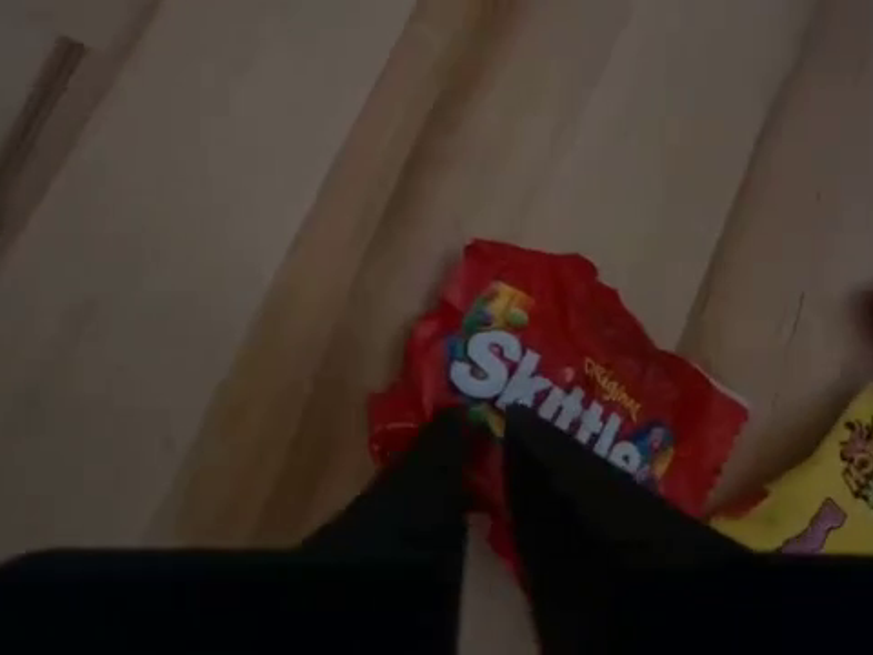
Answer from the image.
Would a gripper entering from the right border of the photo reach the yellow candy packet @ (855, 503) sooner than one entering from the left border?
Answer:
Yes
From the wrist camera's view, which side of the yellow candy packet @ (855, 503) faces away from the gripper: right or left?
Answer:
Right
